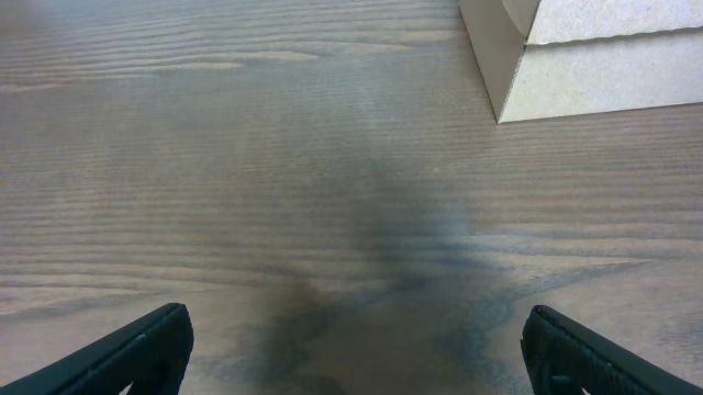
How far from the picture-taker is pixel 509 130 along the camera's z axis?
0.224 meters

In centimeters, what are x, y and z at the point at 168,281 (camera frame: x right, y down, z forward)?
(-10.3, 4.6, 19.7)

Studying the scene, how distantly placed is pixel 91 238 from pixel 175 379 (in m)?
0.169

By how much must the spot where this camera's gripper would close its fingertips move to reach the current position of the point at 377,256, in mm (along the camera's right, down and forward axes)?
(13, -3, 97)

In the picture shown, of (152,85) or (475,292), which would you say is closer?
(475,292)

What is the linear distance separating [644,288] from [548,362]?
0.126 meters

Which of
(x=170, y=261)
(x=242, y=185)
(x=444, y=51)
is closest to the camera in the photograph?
(x=170, y=261)

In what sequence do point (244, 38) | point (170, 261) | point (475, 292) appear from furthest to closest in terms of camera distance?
1. point (244, 38)
2. point (170, 261)
3. point (475, 292)

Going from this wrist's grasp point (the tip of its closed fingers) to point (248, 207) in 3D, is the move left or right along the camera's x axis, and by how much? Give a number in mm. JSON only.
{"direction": "left", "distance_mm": 63}

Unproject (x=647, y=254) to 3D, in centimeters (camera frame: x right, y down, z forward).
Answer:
(14.7, 2.8, 17.7)

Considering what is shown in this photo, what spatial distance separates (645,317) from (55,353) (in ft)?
0.957

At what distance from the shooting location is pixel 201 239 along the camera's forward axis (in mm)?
208

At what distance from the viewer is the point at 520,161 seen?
0.212 metres

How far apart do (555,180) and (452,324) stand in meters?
0.103

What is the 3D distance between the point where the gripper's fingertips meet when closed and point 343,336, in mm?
85

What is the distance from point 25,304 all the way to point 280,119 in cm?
18.4

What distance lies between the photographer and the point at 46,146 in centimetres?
26.1

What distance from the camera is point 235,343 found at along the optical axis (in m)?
0.177

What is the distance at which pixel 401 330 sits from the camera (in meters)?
0.172

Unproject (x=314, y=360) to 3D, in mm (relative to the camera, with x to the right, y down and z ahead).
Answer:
(-19, 77, 169)

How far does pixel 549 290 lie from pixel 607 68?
12.7 cm

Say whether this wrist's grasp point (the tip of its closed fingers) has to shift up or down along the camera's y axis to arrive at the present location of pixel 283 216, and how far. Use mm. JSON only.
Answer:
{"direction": "up", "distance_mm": 23}

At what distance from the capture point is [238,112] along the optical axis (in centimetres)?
25.7

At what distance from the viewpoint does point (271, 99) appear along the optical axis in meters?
0.260

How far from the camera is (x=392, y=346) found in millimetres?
169

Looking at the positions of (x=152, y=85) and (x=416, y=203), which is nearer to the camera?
(x=416, y=203)

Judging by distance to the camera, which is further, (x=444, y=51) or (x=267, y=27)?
(x=267, y=27)
